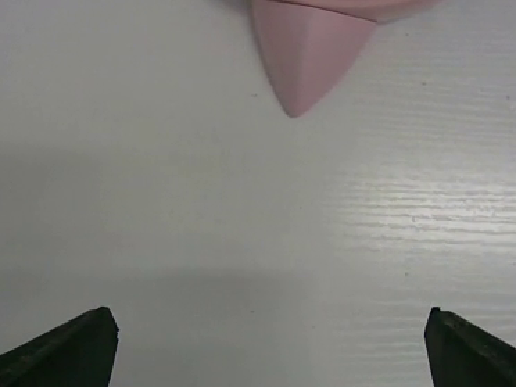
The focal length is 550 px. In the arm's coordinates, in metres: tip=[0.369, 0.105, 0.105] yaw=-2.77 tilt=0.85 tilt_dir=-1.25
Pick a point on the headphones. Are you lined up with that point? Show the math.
Headphones: pixel (314, 25)
Going straight down, the gripper lands at: (265, 293)
Gap right in the picture ~ 0.020 m
Gap up in the picture ~ 0.109 m
Picture right, in the arm's axes = (cos(yaw), sin(yaw)) = (cos(-2.77), sin(-2.77)) = (-0.932, -0.363)
Picture up, in the arm's axes = (-sin(yaw), cos(yaw)) = (0.363, -0.932)
Move = gap right * picture right + gap up * picture up = 0.020 * (-0.932, -0.363) + 0.109 * (0.363, -0.932) = (0.021, -0.109) m
Target = tip + move = (0.369, 0.105) + (0.021, -0.109) = (0.390, -0.004) m
Length of the move = sqrt(0.021**2 + (-0.109)**2) = 0.111 m
Lined up (within 0.02 m)? 0.111 >= 0.02, so no
